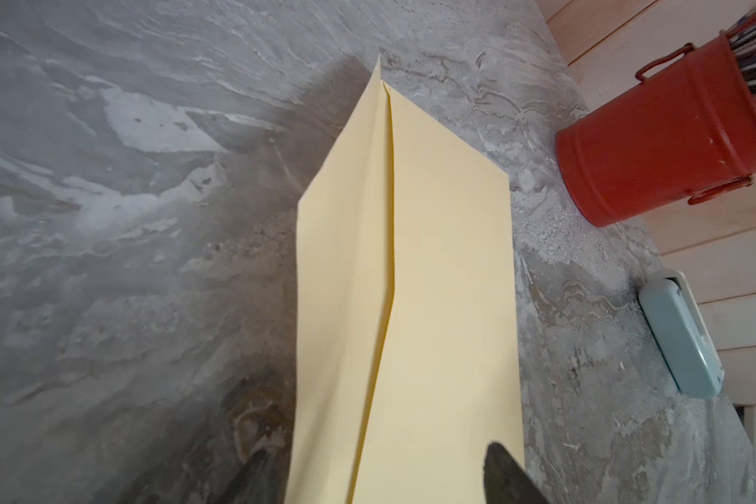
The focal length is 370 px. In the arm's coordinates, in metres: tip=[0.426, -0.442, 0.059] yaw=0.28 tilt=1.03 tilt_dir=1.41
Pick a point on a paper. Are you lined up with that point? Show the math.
Paper: at (407, 377)
Spot straight below the gripper: (320, 454)
Gap right in the image ≈ 0.039 m
Gap up in the image ≈ 0.025 m
Image right, in the arm's axes = (cos(yaw), sin(yaw)) = (cos(0.28), sin(0.28)) = (0.961, 0.276)
Image up, in the arm's axes = (-sin(yaw), cos(yaw)) = (-0.276, 0.961)
Move = gap right * image right + gap up * image up = 0.039 * (0.961, 0.276) + 0.025 * (-0.276, 0.961) = (0.031, 0.035) m
Target = tip + move = (0.426, -0.442) + (0.031, 0.035) = (0.457, -0.407) m
Distance to move = sqrt(0.031^2 + 0.035^2) = 0.047 m
Lined up (within 0.02 m)? 0.047 >= 0.02, so no
